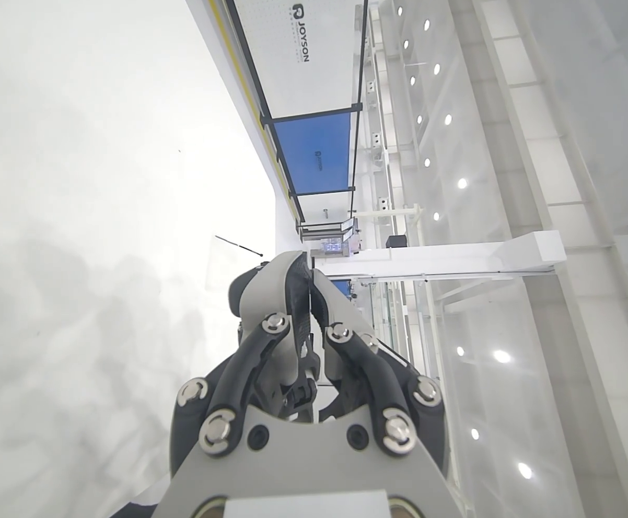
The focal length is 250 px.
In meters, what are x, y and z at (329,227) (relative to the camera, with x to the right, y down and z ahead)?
(0.244, -0.487, 3.690)

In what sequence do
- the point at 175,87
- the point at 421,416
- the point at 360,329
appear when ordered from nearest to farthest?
the point at 421,416 → the point at 360,329 → the point at 175,87

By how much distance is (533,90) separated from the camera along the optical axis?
3.20 meters

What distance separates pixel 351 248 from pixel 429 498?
4.00m

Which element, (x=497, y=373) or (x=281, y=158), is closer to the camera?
(x=281, y=158)

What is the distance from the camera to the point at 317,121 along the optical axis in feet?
7.85

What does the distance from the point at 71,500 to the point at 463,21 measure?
6274mm

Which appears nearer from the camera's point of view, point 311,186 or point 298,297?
point 298,297

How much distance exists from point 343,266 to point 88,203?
3.83 meters

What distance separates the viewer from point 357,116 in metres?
2.32

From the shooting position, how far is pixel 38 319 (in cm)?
14.0

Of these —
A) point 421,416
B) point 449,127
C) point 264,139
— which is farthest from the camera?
point 449,127

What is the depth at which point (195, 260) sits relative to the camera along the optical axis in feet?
1.03

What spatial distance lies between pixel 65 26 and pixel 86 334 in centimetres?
22.9

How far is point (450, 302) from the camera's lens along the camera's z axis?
14.469 ft

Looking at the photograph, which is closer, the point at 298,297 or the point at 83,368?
the point at 298,297

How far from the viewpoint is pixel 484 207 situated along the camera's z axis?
143.86 inches

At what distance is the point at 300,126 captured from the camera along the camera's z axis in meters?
2.46

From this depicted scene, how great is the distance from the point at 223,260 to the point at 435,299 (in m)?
4.98

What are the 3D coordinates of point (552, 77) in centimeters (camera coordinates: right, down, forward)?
(302.3, -231.7, 301.3)

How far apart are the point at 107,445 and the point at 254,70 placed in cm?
259.6

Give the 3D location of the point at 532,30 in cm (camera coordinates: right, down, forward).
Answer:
(295.0, -310.3, 319.8)

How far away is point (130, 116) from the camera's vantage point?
8.89 inches
